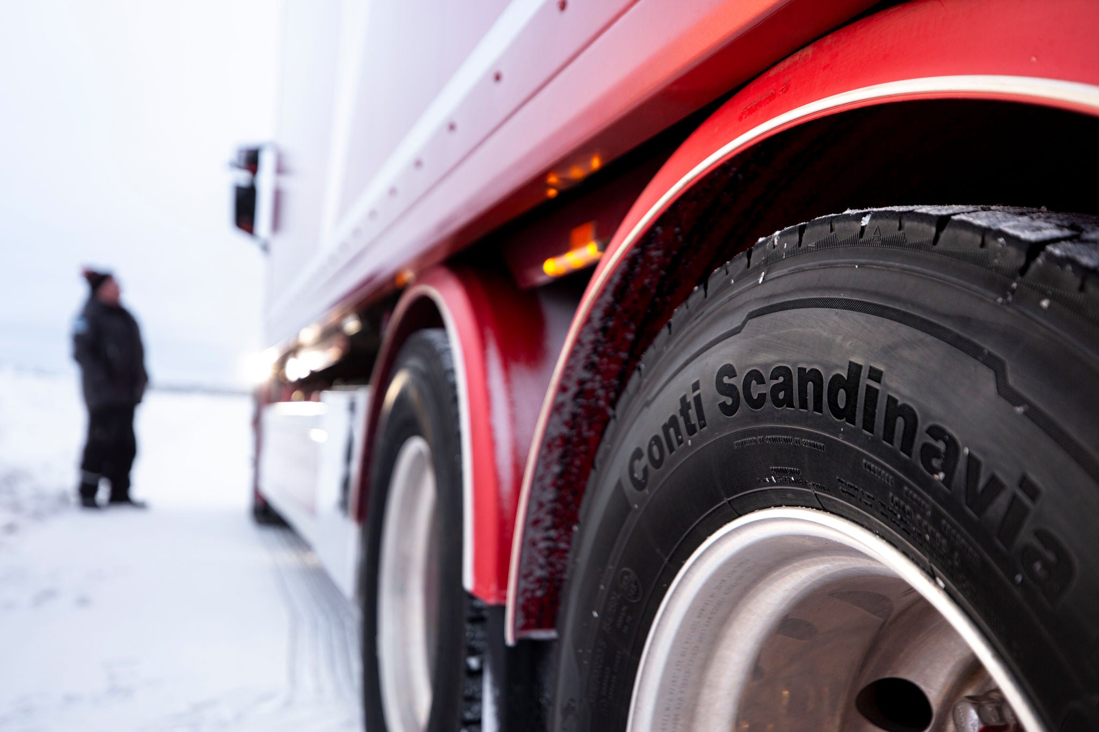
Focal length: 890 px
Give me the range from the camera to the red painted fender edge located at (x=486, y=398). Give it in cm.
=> 240 cm.
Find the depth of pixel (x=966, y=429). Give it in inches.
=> 67 in.
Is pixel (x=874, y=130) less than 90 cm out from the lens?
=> No.
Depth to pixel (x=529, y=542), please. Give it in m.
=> 2.19 m.
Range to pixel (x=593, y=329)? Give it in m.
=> 2.12 m.
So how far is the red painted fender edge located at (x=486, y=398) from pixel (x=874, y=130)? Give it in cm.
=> 116 cm.
